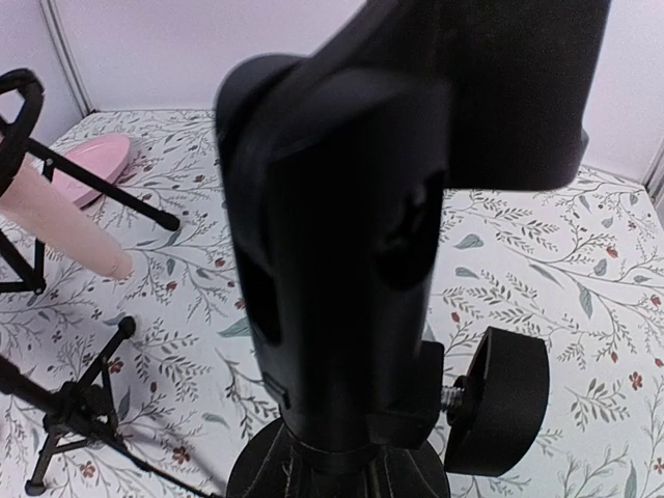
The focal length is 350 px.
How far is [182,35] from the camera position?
0.496 m

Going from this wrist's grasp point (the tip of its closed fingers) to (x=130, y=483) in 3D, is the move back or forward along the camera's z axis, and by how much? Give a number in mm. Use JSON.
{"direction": "forward", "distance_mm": 97}

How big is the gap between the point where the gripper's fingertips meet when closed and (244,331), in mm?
200

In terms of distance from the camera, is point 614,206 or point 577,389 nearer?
point 577,389

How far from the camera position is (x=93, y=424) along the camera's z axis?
0.173 m

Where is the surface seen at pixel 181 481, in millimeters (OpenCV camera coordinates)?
(-105, 162, 191)

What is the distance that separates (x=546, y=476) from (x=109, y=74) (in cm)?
93.3

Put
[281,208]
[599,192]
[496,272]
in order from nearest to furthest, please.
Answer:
[281,208], [496,272], [599,192]

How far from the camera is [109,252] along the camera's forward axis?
22.0cm

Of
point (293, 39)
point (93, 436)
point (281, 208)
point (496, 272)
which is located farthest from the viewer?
point (293, 39)

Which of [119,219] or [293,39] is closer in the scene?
[119,219]

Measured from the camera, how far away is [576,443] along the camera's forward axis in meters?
0.189

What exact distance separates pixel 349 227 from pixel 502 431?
0.059 m

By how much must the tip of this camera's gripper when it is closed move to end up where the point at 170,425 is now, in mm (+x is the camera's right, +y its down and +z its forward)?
(-124, 82, 130)

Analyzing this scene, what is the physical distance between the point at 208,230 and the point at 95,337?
0.162 meters

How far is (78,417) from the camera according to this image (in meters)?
0.163

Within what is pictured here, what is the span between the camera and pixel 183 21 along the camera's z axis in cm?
47.5

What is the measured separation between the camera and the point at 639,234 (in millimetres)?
314

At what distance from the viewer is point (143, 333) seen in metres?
0.279

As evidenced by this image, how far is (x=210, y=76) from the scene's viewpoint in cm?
54.5

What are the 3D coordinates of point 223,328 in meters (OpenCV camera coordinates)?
(-0.091, 0.068, 0.281)

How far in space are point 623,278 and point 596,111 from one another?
0.810 feet

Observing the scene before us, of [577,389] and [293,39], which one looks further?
[293,39]

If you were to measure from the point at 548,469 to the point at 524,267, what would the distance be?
18.4cm

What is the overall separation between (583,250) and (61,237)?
1.486ft

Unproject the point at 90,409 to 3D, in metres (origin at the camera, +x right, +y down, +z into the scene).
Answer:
(-0.157, 0.105, 0.175)

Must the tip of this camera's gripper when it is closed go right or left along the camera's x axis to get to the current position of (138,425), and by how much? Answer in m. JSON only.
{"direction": "left", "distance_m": 0.153}
